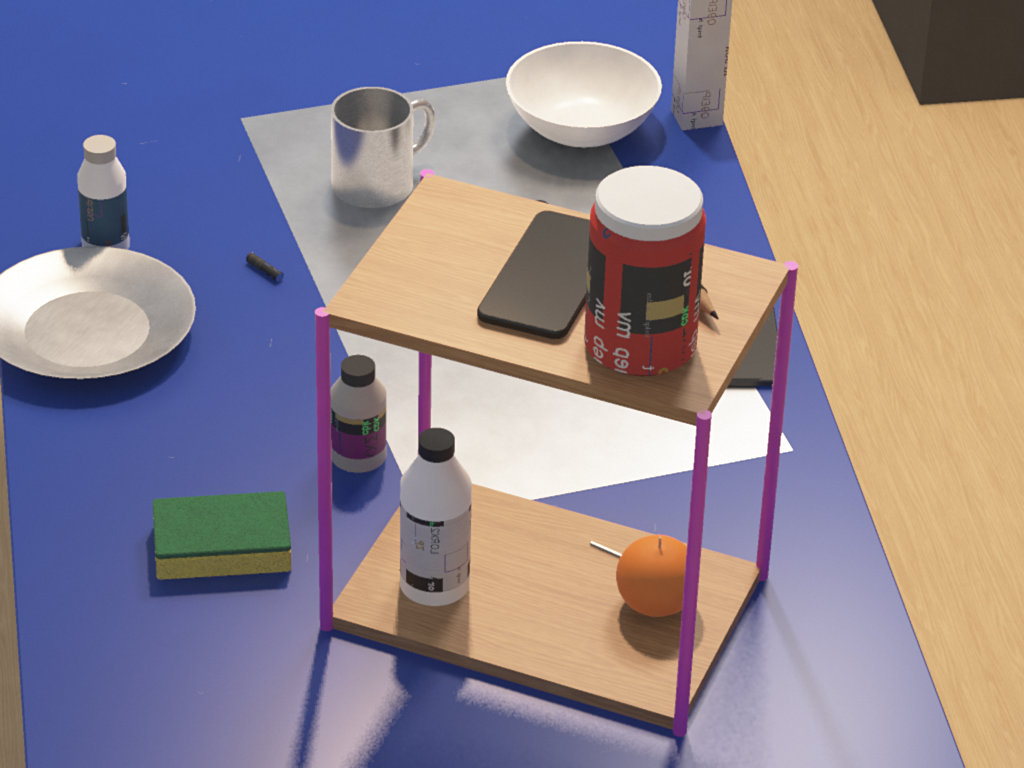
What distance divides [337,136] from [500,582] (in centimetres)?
60.2

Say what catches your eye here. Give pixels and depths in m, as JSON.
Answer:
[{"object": "bowl", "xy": [583, 92], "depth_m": 3.419}, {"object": "bottle", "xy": [358, 416], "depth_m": 2.912}]

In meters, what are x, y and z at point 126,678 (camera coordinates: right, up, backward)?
(-0.316, -0.241, -2.738)

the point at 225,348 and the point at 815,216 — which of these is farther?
the point at 815,216

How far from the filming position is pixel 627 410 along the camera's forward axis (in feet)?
9.937

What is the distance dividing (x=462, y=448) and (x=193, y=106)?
608 mm

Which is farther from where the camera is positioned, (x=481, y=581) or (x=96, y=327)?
(x=96, y=327)

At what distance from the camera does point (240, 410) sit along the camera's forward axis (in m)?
3.016

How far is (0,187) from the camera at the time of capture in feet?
10.761

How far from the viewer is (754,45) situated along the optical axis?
4991mm

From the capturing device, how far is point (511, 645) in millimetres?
2760

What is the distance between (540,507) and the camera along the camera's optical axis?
114.13 inches

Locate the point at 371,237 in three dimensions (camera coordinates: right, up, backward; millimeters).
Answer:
(-136, 142, -3229)

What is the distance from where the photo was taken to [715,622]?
2.789 metres

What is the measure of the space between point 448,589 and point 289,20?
3.107 ft

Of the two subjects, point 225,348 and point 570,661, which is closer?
point 570,661

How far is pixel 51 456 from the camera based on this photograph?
295.8cm

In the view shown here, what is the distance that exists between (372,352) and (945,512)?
1275mm
